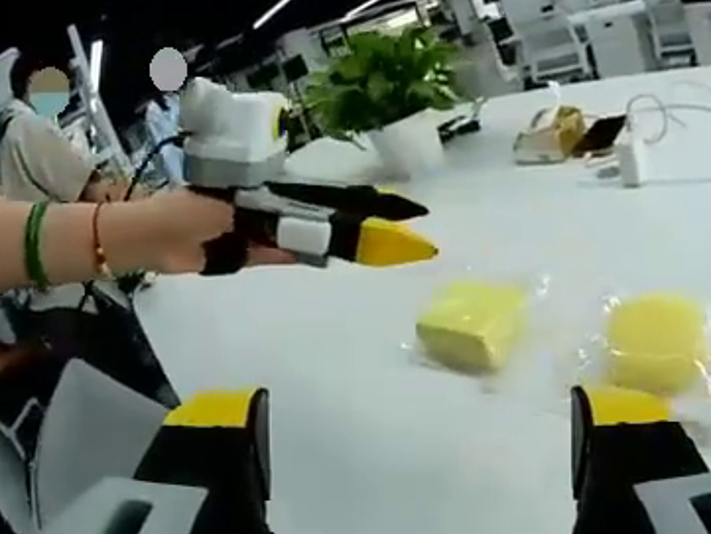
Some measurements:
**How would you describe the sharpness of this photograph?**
The image is rather soft and slightly blurred.

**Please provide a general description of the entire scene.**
The photo shows an indoor, office-like space with a white table holding a potted plant, two yellow items in clear wrapping and a few other small objects. An arm wearing bracelets extends from the left with a gripper-like device, and the black and yellow jaws of another gripper appear at the bottom. People are visible on the left, and chairs stand in the background.

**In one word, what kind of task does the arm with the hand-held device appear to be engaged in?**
Grasping

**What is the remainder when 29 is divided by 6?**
The remainder is 5.

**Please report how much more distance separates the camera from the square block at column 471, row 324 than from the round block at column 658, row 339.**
About 11.9 centimetres

